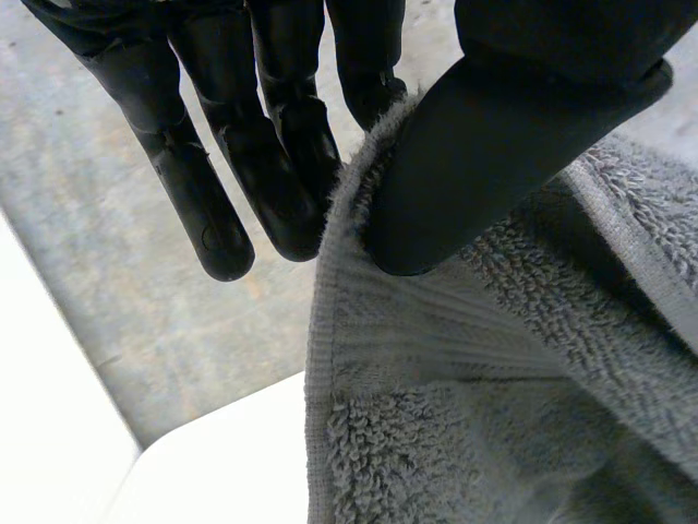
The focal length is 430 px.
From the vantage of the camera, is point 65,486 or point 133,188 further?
point 133,188

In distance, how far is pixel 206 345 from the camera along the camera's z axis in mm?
639

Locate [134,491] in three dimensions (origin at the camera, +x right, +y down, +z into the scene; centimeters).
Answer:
(-26.4, 27.7, 52.0)

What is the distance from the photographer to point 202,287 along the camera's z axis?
2.050ft

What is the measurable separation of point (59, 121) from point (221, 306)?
1.073 feet

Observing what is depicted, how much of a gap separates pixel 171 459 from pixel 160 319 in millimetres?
192

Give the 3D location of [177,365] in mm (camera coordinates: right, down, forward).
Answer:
(-258, 149, 638)

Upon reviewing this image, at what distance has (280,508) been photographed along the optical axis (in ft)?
1.260

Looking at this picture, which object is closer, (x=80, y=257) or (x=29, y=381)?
(x=29, y=381)

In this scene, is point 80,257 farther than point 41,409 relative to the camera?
Yes

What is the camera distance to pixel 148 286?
0.614 m

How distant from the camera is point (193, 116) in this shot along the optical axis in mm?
584

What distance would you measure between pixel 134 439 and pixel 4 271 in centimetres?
29.1

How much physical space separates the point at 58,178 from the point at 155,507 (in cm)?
43.8

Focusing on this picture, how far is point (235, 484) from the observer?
0.447m

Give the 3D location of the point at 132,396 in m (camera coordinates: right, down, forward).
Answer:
(-0.325, 0.196, 0.636)

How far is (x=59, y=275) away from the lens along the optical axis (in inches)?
23.43

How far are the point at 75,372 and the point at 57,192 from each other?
9.68 inches

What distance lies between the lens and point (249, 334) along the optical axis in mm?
645

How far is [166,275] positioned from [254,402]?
8.83 inches

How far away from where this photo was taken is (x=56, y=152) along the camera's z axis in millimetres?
570
